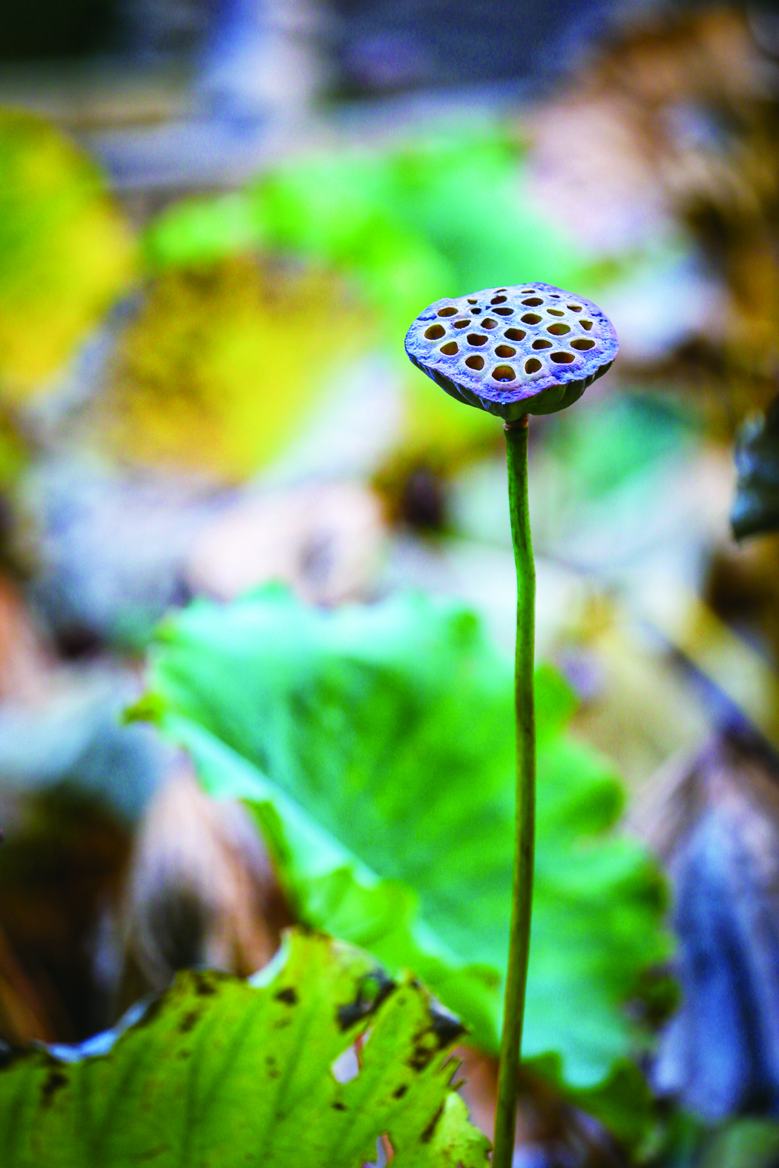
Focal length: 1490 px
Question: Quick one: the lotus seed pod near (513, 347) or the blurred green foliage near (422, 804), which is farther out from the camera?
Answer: Between the blurred green foliage near (422, 804) and the lotus seed pod near (513, 347), the greater distance from the camera belongs to the blurred green foliage.

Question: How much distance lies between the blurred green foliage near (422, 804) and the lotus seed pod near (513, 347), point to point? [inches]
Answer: The Euclidean distance from the blurred green foliage near (422, 804) to the lotus seed pod near (513, 347) measures 15.1 in.

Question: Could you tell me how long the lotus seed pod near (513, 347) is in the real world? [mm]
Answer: The longest side of the lotus seed pod near (513, 347) is approximately 81 mm.

